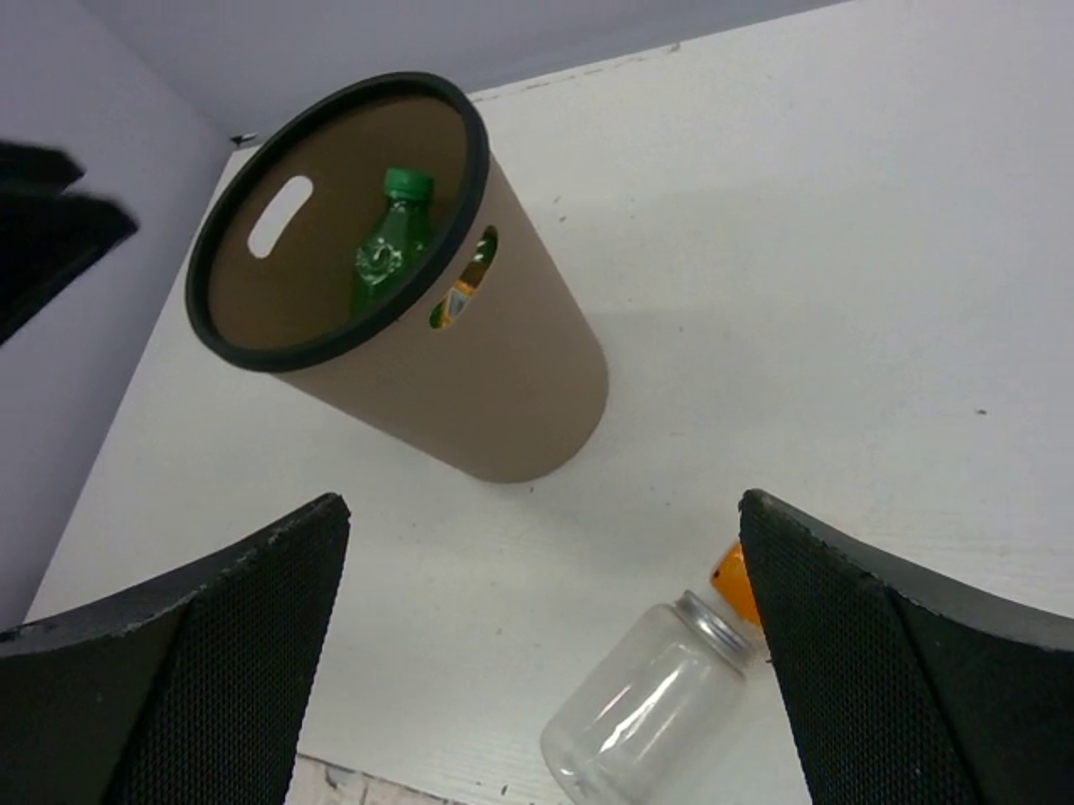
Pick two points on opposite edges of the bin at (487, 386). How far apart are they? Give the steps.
Actual size ≈ 16.5 cm
Edge pixels: (268, 373), (535, 234)
Size in pixels = sqrt((535 - 268)^2 + (373 - 234)^2) = 301 px
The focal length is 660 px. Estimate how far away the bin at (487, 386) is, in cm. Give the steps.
Distance = focal length * actual size / size in pixels = 660 * 16.5 / 301 = 36.2 cm
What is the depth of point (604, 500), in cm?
49.1
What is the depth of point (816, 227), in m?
0.51
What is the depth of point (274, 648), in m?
0.11
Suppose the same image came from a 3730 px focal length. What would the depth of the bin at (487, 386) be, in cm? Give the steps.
Distance = focal length * actual size / size in pixels = 3730 * 16.5 / 301 = 204.5 cm
